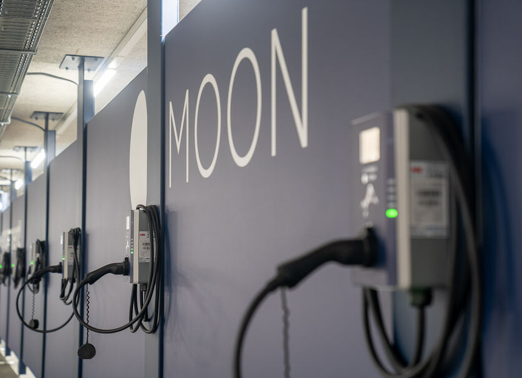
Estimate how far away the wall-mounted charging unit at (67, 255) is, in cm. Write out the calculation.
Edge pixels: (66, 230), (68, 280)
Actual size ~ 34.1 cm
Size in pixels = sqrt((68 - 66)**2 + (280 - 230)**2) = 50 px
Focal length ~ 580 px
Depth = focal length * actual size / size in pixels = 580 * 34.1 / 50 = 395.6 cm
